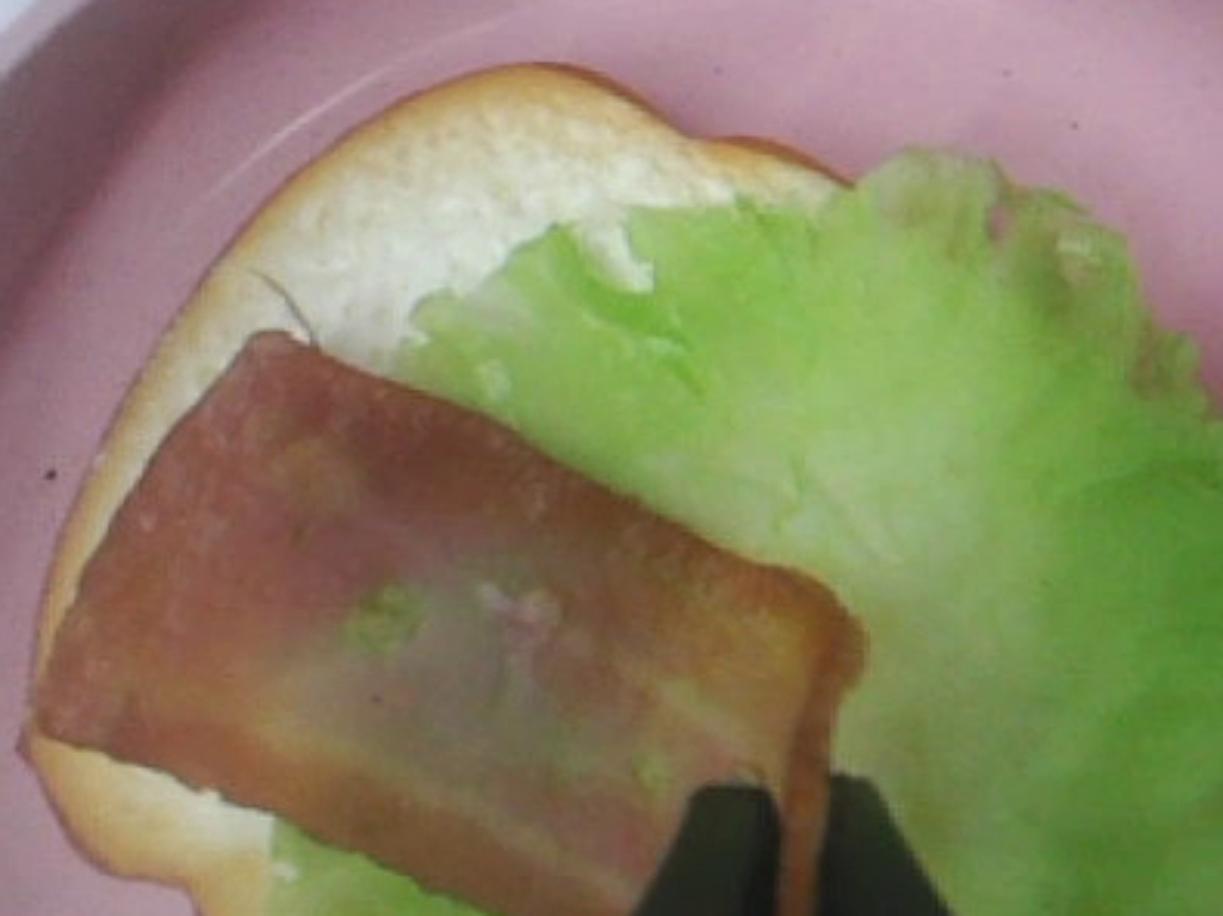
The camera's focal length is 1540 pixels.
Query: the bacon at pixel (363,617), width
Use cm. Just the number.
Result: 4.2
